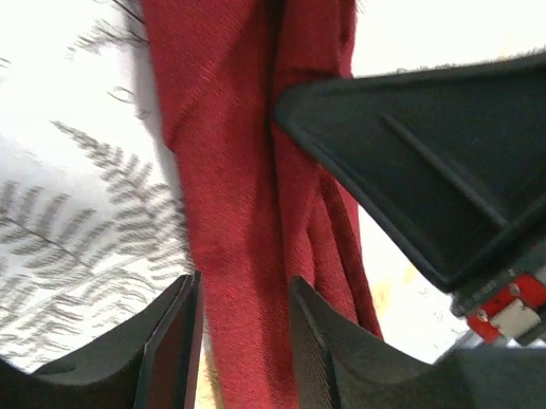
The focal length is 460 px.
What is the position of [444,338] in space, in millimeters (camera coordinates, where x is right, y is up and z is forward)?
(160, -126, 427)

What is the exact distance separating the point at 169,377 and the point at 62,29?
93 mm

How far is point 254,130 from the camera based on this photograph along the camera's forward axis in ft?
0.534

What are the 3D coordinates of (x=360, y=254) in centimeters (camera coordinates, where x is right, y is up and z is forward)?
(4.1, -2.4, 21.7)

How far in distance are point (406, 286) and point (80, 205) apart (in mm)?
258

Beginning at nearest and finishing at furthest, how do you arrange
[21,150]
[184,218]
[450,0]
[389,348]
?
1. [389,348]
2. [21,150]
3. [184,218]
4. [450,0]

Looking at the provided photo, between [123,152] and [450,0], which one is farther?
[450,0]

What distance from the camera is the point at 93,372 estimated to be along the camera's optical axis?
66 mm

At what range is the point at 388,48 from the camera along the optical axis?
24.2 cm

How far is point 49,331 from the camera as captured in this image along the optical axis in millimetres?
132

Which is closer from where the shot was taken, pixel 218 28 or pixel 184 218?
pixel 218 28

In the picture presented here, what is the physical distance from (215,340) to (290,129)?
9.1 cm

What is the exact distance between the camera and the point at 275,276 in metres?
0.188

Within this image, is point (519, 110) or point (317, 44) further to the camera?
point (317, 44)

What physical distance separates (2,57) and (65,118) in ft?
0.069

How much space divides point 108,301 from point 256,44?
0.099 metres

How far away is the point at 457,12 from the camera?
29.3 cm

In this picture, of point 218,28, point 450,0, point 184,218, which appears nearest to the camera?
point 218,28

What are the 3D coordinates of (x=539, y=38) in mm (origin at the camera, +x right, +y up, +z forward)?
(242, 151, 431)

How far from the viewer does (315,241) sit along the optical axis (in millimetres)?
196

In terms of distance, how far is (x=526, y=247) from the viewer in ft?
0.367

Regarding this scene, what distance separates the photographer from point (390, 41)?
24.2 centimetres
